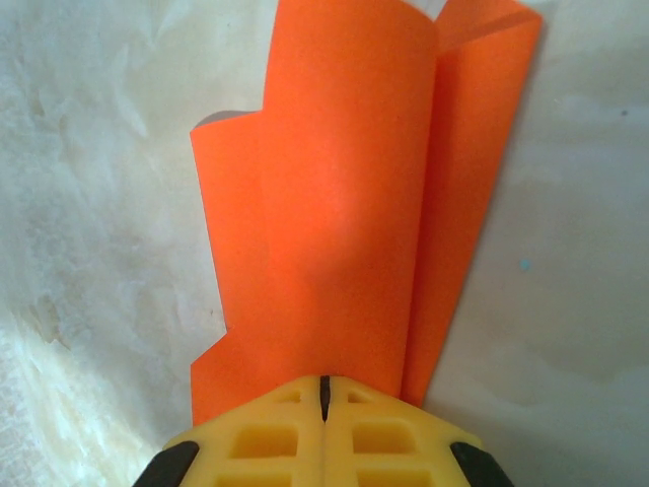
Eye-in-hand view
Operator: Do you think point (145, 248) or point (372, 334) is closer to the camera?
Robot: Point (372, 334).
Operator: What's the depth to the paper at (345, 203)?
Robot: 0.074 m.
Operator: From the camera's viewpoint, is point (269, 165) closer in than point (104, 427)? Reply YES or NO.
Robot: YES.
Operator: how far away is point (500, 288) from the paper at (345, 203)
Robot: 0.031 m.
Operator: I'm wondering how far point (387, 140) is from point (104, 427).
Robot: 0.199 m.
